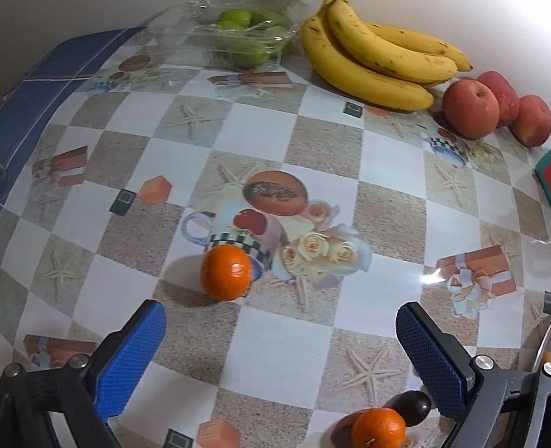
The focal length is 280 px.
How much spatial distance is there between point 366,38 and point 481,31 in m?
0.213

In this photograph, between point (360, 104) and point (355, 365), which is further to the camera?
point (360, 104)

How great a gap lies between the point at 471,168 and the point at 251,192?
0.237m

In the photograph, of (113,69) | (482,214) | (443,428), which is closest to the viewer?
(443,428)

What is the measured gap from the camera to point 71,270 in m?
0.191

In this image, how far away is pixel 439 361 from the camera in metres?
0.073

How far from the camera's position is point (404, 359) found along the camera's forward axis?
17.3 centimetres

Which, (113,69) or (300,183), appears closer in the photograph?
(300,183)

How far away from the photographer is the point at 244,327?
18.2 centimetres

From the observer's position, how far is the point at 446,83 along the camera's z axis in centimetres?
30.7

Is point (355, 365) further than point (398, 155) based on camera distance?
No

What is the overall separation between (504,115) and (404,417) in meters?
0.369

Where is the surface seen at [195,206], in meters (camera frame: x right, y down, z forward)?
(-0.065, -0.014, 0.219)

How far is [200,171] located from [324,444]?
0.784 feet

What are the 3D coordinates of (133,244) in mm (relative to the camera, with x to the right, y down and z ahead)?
(-115, 17, 204)

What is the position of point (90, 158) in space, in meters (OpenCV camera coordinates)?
(-0.193, -0.067, 0.237)

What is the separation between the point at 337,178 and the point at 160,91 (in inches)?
8.77

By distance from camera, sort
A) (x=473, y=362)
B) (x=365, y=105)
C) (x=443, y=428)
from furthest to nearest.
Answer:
(x=365, y=105)
(x=443, y=428)
(x=473, y=362)

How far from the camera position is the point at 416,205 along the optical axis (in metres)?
0.222

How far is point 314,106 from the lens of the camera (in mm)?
267

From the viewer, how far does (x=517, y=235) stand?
0.214 meters

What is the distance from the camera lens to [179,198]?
0.727 feet

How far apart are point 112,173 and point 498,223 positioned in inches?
15.36
